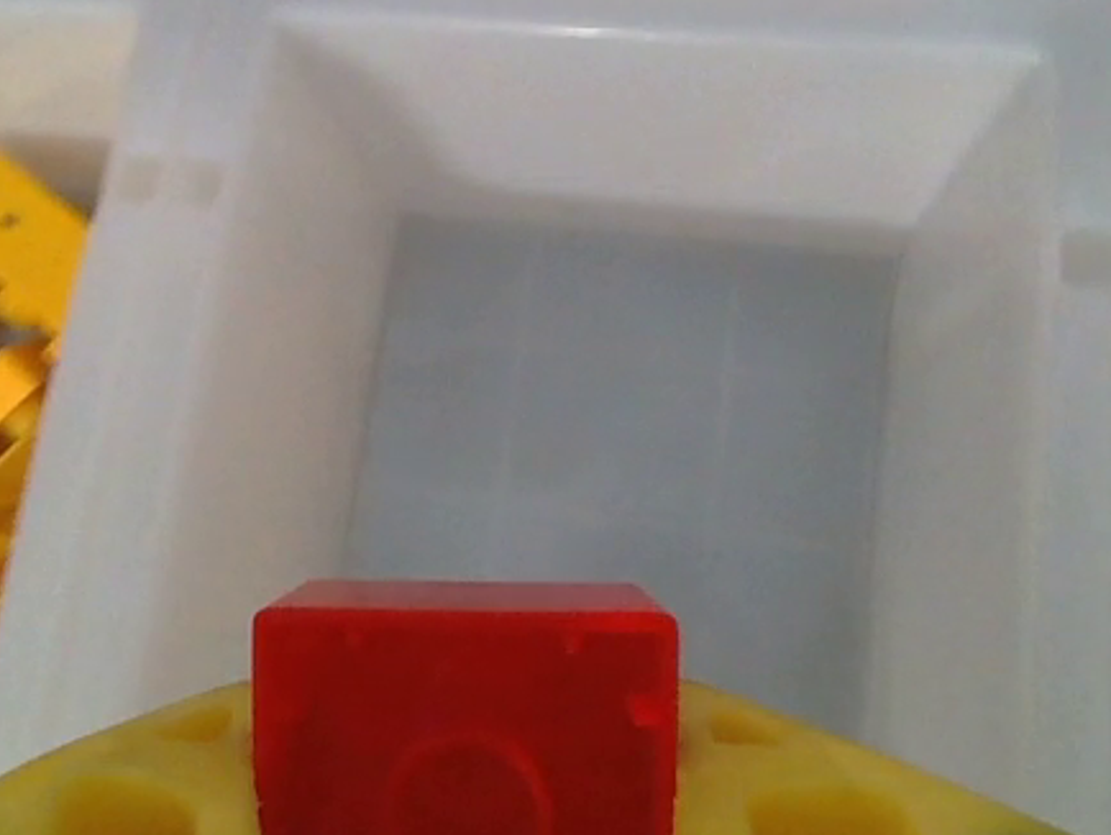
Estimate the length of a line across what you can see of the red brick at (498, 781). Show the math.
True span ≈ 2.9 cm
Edges: (254, 781), (677, 781)
Span in the image = 677 − 254 = 423 px
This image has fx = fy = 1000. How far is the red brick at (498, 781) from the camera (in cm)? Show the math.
Distance from the camera = focal length × true span ÷ span in the image = 1000 × 2.9 ÷ 423 = 6.9 cm
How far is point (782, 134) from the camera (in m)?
0.148
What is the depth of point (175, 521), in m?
0.127
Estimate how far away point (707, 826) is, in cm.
6.7
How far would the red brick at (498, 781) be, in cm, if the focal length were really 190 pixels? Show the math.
Distance from the camera = focal length × true span ÷ span in the image = 190 × 2.9 ÷ 423 = 1.3 cm
